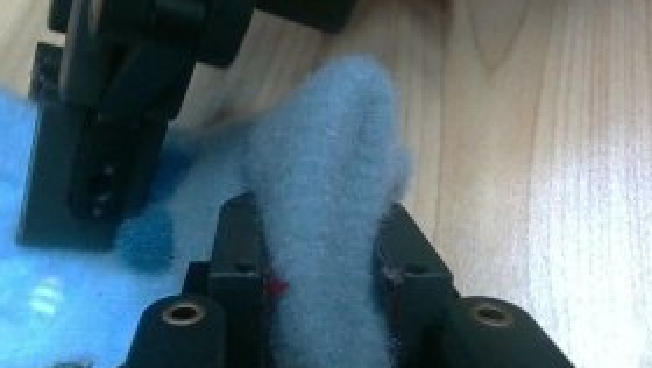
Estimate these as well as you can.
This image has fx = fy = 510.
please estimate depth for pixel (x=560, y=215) 120 millimetres.
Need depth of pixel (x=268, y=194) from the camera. 91 millimetres.
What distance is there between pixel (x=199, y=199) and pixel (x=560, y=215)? 80 millimetres.
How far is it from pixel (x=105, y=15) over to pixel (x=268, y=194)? 40 millimetres.
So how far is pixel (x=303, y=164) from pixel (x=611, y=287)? 71 millimetres.
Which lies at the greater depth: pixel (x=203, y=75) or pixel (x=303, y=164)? Pixel (x=203, y=75).
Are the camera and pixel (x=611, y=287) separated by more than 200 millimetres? No.
